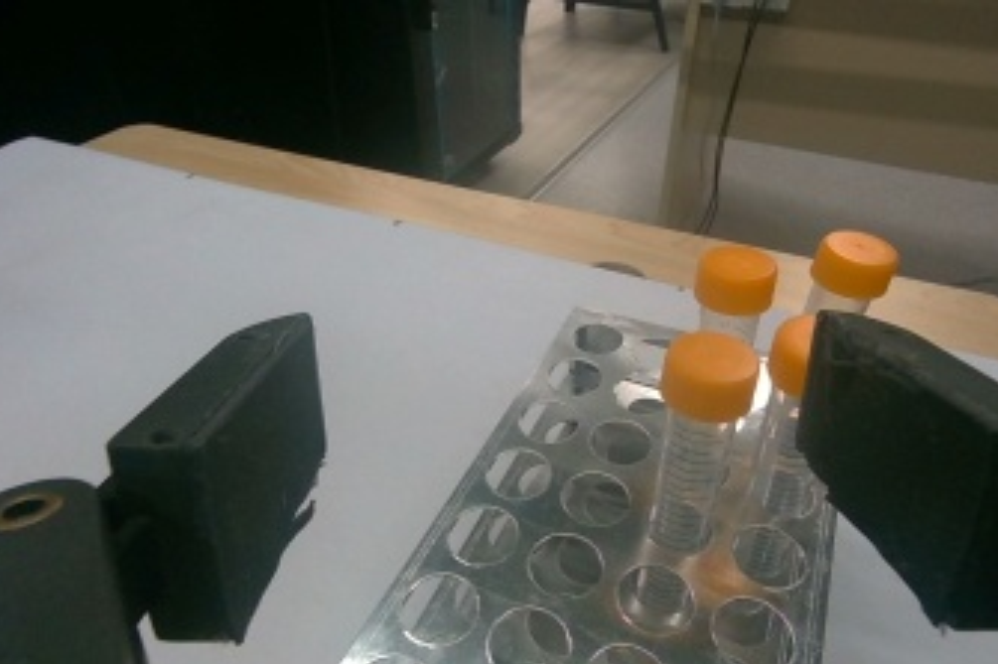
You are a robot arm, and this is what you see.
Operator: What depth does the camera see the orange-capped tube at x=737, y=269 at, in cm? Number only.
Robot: 17.0
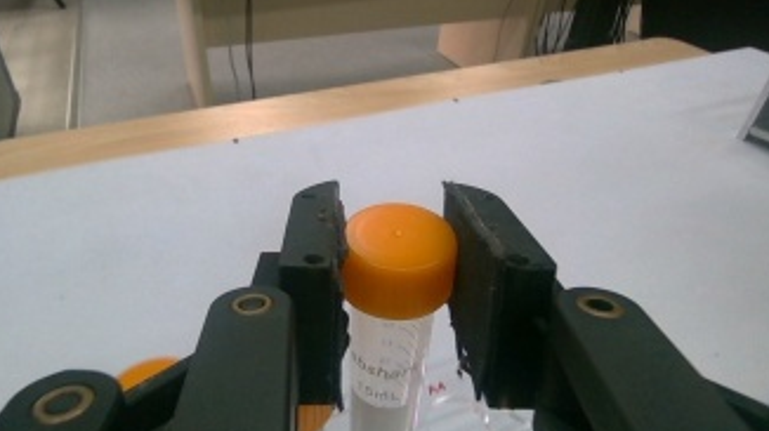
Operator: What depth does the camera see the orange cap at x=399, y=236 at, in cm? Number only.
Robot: 9.8
